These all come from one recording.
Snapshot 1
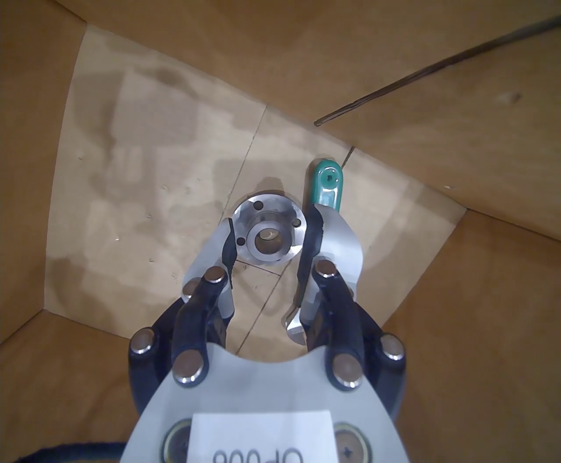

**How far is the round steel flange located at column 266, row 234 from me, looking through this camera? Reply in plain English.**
The camera depth at the round steel flange located at column 266, row 234 is 147 millimetres.

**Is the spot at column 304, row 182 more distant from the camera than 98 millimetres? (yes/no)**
Yes.

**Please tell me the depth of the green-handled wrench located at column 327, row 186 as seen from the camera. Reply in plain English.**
The range from the camera to the green-handled wrench located at column 327, row 186 is 139 millimetres.

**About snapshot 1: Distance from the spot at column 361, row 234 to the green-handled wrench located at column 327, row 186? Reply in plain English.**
The straight-line distance between the green-handled wrench located at column 327, row 186 and the spot at column 361, row 234 is 50 millimetres.

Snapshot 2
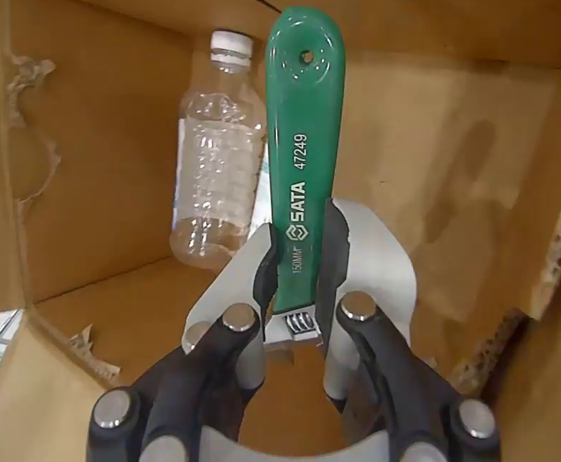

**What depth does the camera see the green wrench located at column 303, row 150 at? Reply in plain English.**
Looking through the camera, the green wrench located at column 303, row 150 is about 109 millimetres away.

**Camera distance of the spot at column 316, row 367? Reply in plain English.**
The z-distance from the camera to the spot at column 316, row 367 is 258 millimetres.

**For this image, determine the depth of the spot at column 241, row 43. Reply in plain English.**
The range from the camera to the spot at column 241, row 43 is 246 millimetres.

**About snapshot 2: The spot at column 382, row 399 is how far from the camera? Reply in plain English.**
Seen from the camera, the spot at column 382, row 399 lies at a depth of 70 millimetres.

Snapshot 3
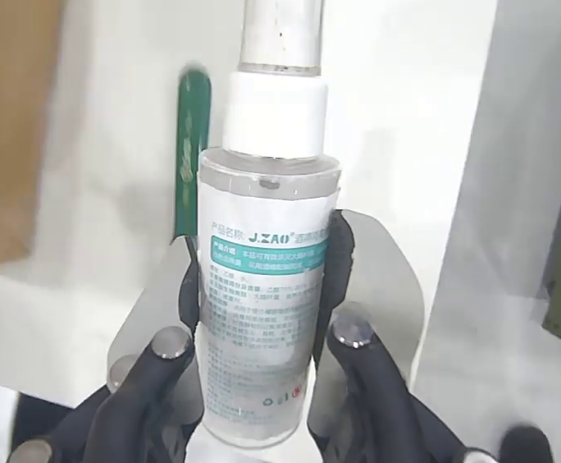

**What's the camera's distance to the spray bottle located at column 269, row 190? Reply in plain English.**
The spray bottle located at column 269, row 190 appears at a camera distance of 97 millimetres.

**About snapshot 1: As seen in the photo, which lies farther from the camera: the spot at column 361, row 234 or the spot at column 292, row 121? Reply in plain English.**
Of the spot at column 361, row 234 and the spot at column 292, row 121, the one with the larger depth is the spot at column 361, row 234.

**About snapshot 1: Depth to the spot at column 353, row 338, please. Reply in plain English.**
The z-distance from the camera to the spot at column 353, row 338 is 64 millimetres.

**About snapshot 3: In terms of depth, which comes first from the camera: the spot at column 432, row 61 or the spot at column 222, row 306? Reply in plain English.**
Of the spot at column 432, row 61 and the spot at column 222, row 306, the camera is closer to the spot at column 222, row 306.

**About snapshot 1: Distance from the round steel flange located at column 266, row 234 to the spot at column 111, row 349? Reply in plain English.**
The distance separating the spot at column 111, row 349 and the round steel flange located at column 266, row 234 is roughly 166 millimetres.

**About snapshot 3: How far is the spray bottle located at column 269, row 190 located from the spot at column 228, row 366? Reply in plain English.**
distance from the spray bottle located at column 269, row 190 to the spot at column 228, row 366 is roughly 56 millimetres

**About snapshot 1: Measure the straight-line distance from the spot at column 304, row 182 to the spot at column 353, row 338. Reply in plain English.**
Measured point to point, the spot at column 304, row 182 and the spot at column 353, row 338 are 105 millimetres apart.

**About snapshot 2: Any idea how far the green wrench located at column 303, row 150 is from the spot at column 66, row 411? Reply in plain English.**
The spot at column 66, row 411 lies at a distance from the green wrench located at column 303, row 150 of about 224 millimetres.

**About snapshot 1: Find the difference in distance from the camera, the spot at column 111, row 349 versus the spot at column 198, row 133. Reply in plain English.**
How much farther the spot at column 111, row 349 is than the spot at column 198, row 133 from the camera: 36 millimetres.

